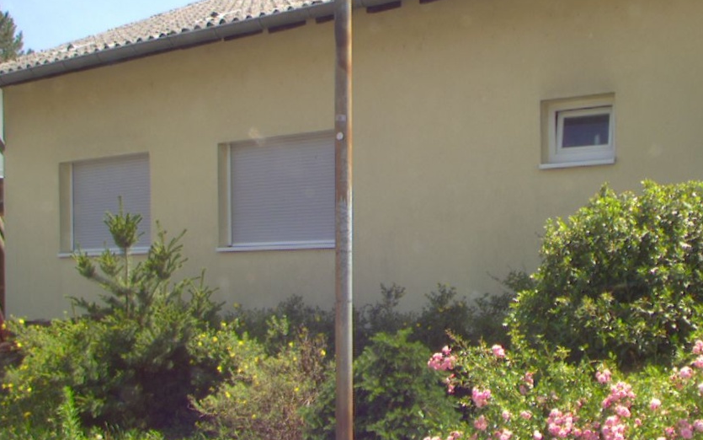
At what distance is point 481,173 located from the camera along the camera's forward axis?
26.4 feet

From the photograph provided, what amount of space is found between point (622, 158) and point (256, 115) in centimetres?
414

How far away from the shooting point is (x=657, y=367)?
4168 mm

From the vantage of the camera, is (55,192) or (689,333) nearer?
(689,333)

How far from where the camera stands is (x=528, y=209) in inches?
308

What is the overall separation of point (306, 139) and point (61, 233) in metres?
4.06

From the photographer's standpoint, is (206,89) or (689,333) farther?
(206,89)

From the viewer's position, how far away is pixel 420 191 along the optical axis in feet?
27.6

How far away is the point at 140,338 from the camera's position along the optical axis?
660 centimetres

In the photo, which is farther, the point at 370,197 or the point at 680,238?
the point at 370,197

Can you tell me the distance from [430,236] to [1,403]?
15.2 ft

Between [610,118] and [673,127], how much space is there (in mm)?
658

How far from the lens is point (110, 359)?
22.6ft

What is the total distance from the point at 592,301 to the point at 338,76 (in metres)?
2.01

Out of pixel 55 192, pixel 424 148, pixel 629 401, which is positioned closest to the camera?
pixel 629 401

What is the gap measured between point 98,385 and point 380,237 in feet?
10.8

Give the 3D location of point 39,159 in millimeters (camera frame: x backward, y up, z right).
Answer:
(-11480, 797, -4316)

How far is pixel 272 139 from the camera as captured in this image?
960 cm

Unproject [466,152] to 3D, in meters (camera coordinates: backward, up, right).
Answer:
(-8.13, 0.62, 1.12)

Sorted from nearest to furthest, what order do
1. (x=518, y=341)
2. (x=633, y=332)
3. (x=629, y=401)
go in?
(x=629, y=401), (x=633, y=332), (x=518, y=341)

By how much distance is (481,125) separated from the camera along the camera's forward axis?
810cm

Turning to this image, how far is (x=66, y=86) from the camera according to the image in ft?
36.9

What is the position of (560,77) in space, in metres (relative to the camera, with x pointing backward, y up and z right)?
(-7.69, 1.25, 1.92)
